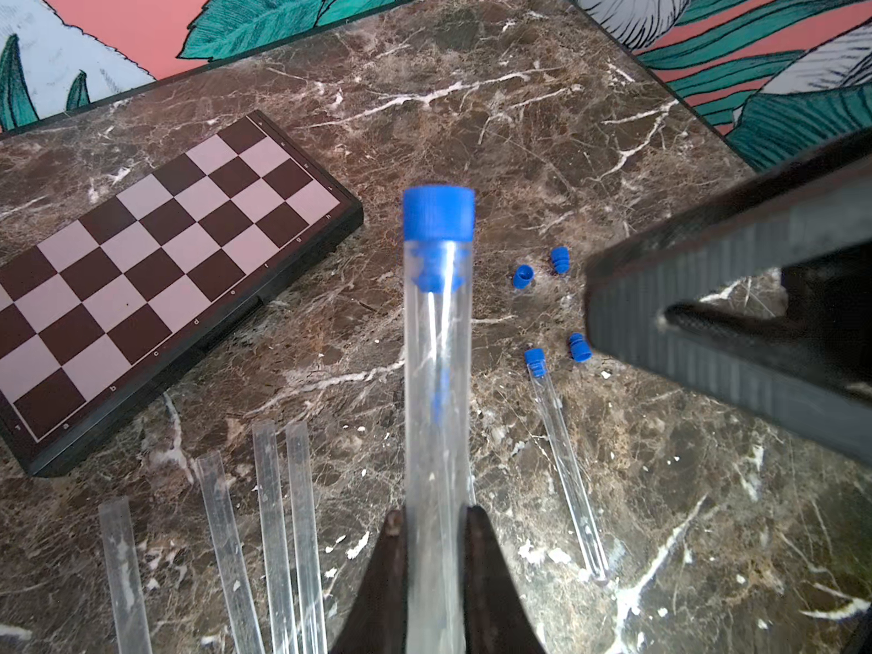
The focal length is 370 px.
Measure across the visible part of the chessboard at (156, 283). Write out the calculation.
Actual size ≈ 14.6 cm
Opposite edges: (103, 202), (203, 354)
Apparent size = sqrt((203 - 103)^2 + (354 - 202)^2) = 182 px
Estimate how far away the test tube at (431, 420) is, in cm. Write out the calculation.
Actual size ≈ 1.4 cm
Opposite edges: (405, 420), (468, 420)
Apparent size = 468 - 405 = 63 px
Depth = focal length * actual size / apparent size = 370 * 1.4 / 63 = 8.2 cm
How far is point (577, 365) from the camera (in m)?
0.321
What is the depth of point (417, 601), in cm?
7.9
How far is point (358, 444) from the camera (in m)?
0.280
